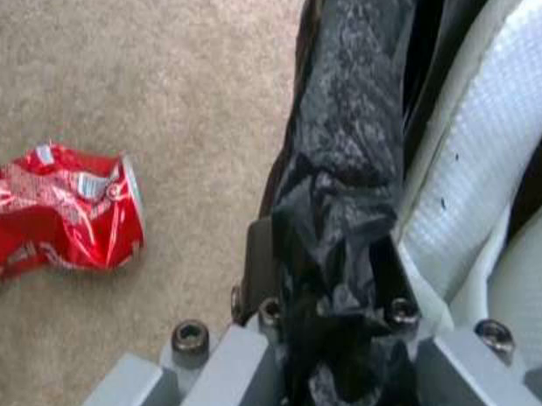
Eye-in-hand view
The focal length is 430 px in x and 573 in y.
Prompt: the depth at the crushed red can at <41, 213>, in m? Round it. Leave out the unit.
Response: 0.29

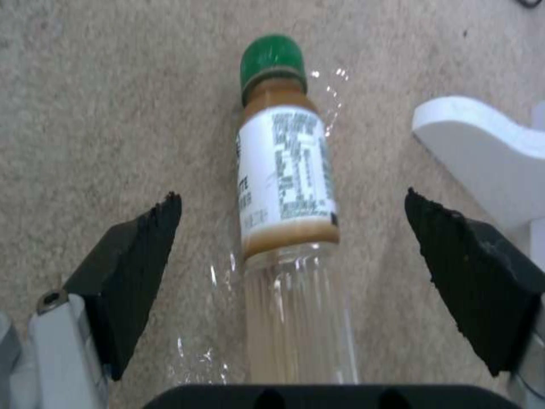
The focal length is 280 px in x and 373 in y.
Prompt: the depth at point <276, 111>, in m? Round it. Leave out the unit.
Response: 0.14

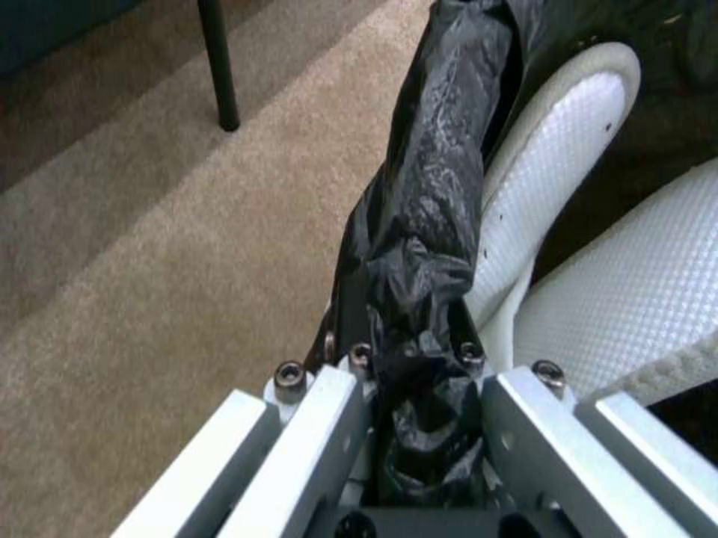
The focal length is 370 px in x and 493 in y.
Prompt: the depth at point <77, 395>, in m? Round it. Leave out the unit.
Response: 0.36

